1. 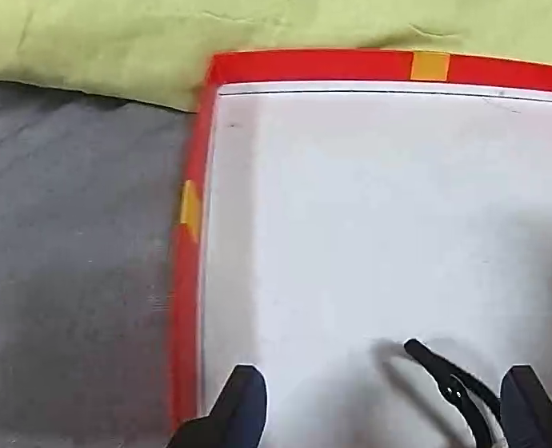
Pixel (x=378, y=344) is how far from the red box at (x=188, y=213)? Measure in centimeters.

9.4 cm.

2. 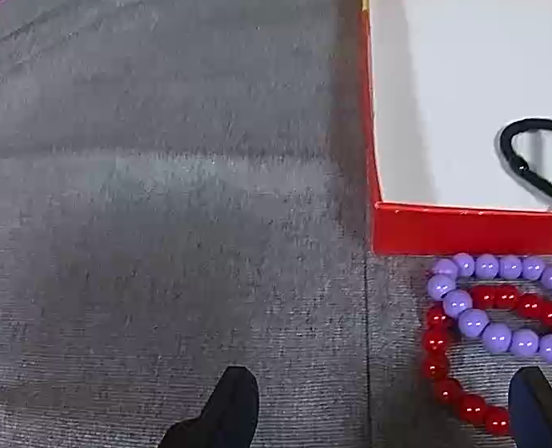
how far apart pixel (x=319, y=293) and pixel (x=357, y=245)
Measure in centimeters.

2.5 cm.

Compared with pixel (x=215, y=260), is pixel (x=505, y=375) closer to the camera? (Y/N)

Y.

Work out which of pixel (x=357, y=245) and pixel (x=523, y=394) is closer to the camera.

Pixel (x=523, y=394).

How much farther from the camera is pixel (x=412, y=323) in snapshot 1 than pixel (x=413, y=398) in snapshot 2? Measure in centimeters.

4.8 cm.

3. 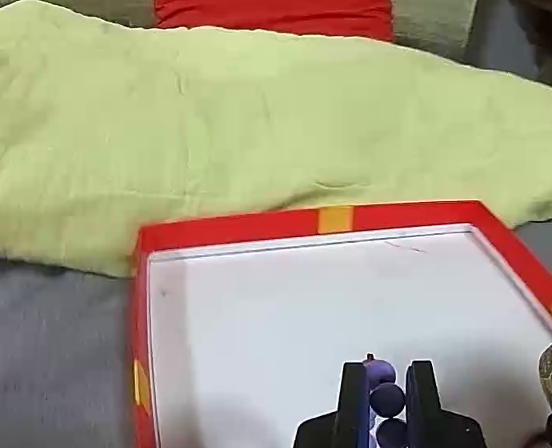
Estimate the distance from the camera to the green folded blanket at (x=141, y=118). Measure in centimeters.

32.9 cm.

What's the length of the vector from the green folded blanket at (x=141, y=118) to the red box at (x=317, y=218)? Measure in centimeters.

14.4 cm.

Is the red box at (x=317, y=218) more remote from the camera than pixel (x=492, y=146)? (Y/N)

N.

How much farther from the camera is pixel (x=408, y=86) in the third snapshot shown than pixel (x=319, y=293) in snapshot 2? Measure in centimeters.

26.9 cm.

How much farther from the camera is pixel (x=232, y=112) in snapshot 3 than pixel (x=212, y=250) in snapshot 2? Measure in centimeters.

17.2 cm.

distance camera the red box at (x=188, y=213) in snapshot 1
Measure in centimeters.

20.4 cm.

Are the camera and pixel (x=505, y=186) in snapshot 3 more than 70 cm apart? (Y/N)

N.

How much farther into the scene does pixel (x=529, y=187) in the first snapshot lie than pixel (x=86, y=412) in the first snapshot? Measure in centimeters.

7.0 cm.

